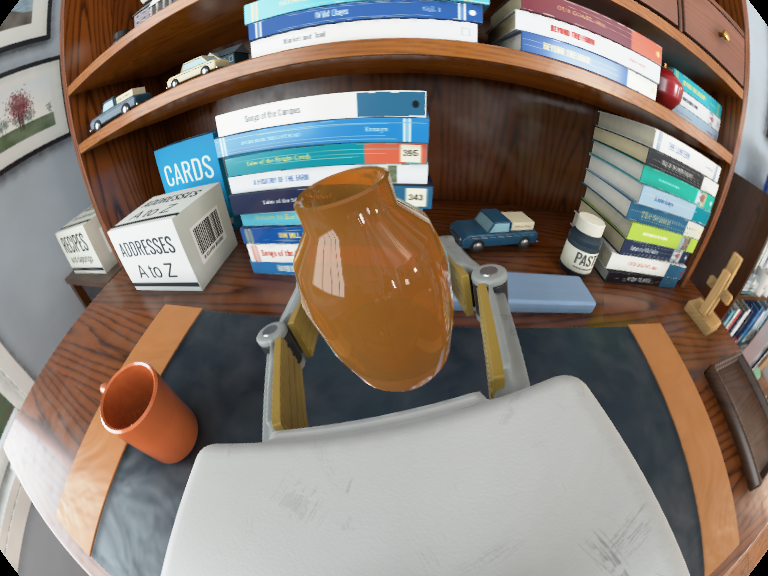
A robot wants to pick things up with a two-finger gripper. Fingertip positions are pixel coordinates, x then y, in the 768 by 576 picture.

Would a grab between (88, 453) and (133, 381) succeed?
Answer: No

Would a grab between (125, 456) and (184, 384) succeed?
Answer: Yes

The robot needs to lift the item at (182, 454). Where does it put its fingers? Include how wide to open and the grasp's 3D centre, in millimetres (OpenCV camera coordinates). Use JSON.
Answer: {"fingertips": [[123, 454], [175, 375]], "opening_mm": 90, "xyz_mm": [-194, 104, 157]}

